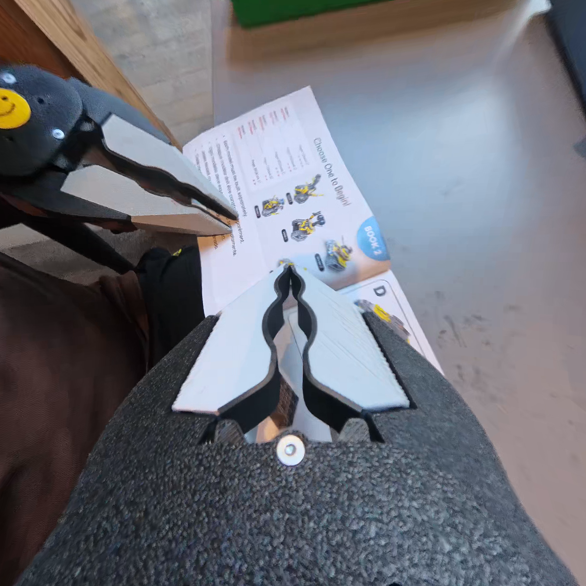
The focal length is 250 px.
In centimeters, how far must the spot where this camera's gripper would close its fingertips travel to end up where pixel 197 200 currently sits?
9.9

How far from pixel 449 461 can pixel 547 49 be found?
0.985 feet

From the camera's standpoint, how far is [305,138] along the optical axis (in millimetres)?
202

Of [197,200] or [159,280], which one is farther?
[159,280]

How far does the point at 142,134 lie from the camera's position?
0.168 meters

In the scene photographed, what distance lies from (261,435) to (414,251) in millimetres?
152

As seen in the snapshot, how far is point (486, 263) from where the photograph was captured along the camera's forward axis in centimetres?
15.4

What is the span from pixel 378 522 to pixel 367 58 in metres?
0.299

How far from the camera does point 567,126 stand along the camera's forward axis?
0.167 metres

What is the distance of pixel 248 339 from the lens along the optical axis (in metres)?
0.085

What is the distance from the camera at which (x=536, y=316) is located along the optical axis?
142 mm

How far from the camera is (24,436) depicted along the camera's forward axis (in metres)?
0.176

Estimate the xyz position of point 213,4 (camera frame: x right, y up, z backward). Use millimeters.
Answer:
(-86, 313, -266)

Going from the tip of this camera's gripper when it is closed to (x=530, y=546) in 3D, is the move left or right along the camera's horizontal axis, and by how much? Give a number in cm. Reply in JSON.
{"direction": "right", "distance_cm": 4.2}

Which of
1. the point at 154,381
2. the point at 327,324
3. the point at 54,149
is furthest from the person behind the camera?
the point at 54,149

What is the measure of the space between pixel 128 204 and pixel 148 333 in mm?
175

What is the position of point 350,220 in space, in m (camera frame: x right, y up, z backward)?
(0.041, 0.052, -0.176)

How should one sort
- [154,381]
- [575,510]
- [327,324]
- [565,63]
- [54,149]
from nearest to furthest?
[154,381]
[327,324]
[575,510]
[54,149]
[565,63]

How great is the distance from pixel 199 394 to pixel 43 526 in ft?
0.791

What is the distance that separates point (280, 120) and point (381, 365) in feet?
0.724

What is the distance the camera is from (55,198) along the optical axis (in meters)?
0.147

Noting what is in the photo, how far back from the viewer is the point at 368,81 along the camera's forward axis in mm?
205

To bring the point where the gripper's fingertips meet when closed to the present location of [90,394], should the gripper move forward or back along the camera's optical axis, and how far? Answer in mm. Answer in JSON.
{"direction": "forward", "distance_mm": 65}

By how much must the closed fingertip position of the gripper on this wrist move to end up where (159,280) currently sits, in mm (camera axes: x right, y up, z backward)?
(-173, 2, -167)

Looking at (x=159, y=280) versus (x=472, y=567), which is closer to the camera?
(x=472, y=567)

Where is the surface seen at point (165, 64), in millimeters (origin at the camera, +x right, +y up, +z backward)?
(-689, 1236, -1330)

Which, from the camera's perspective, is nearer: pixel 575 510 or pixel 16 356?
pixel 575 510
